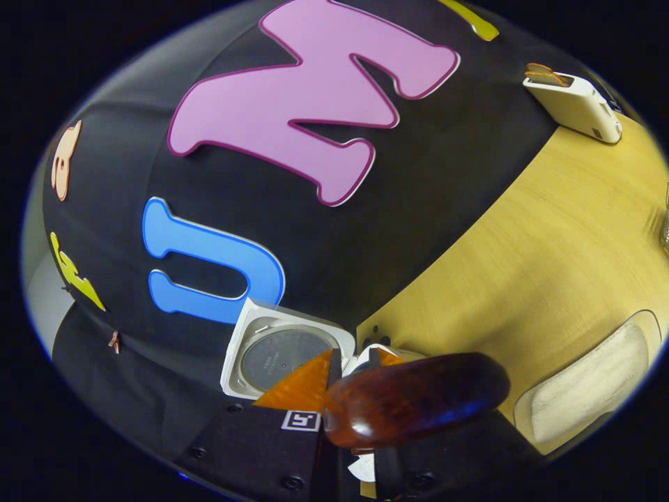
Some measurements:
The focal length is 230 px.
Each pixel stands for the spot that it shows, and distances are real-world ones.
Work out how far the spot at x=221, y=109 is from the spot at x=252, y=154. Roughly 0.086 metres
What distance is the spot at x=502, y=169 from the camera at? Roughly 0.334 metres
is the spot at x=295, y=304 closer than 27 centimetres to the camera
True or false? False
